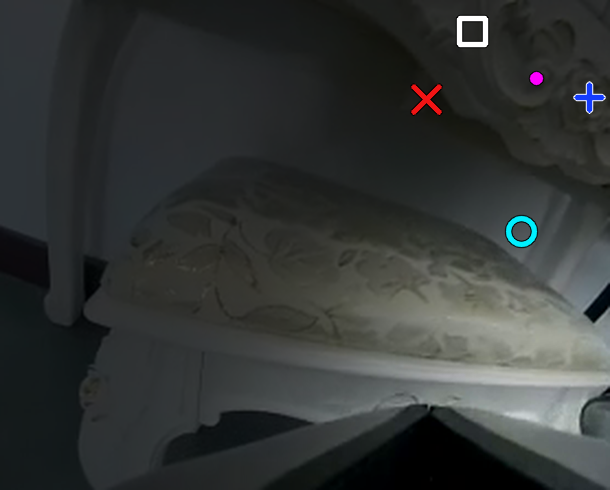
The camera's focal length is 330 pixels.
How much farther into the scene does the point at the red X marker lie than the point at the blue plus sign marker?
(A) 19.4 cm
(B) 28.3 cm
(B) 28.3 cm
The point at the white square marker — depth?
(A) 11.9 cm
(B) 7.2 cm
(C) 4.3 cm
(A) 11.9 cm
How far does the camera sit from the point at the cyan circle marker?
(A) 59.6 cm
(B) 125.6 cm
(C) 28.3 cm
(A) 59.6 cm
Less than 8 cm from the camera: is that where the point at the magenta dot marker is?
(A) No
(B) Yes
(A) No
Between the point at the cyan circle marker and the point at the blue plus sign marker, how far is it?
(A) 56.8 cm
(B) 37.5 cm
(A) 56.8 cm
